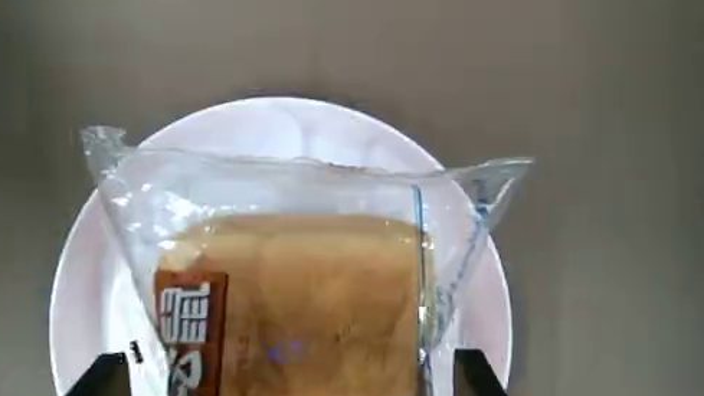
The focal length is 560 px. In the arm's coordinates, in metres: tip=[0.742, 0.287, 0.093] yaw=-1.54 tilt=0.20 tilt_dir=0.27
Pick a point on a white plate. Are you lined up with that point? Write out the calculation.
White plate: at (284, 130)
Spot straight below the gripper: (296, 354)
Error right in the picture ≈ -0.013 m
Error up in the picture ≈ 0.072 m
Picture right, in the arm's axes = (cos(yaw), sin(yaw)) = (cos(-1.54), sin(-1.54)) = (0.031, -1.000)
Picture up, in the arm's axes = (-sin(yaw), cos(yaw)) = (1.000, 0.031)
Move = error right × picture right + error up × picture up = -0.013 × (0.031, -1.000) + 0.072 × (1.000, 0.031) = (0.072, 0.015) m
Goal = tip + move = (0.742, 0.287) + (0.072, 0.015) = (0.814, 0.302) m
Length of the move = √(0.072² + 0.015²) = 0.074 m
Lined up (within 0.02 m)? 0.074 ≥ 0.02, so no
